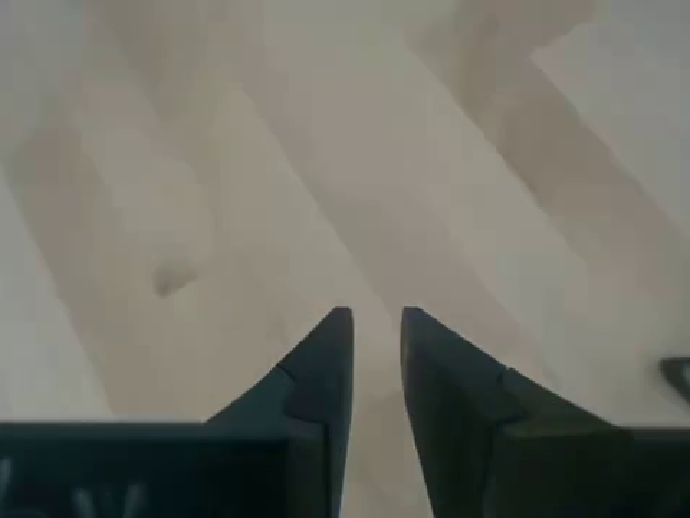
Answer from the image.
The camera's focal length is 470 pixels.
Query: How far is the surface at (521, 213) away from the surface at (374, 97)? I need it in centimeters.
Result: 10.0 centimeters
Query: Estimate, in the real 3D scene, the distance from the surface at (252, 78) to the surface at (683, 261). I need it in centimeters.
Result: 24.1 centimeters
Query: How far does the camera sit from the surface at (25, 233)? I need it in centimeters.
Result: 24.9 centimeters
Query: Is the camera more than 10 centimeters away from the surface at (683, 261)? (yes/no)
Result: Yes
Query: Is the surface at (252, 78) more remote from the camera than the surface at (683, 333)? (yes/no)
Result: Yes
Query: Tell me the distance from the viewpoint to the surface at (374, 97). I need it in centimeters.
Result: 25.6 centimeters
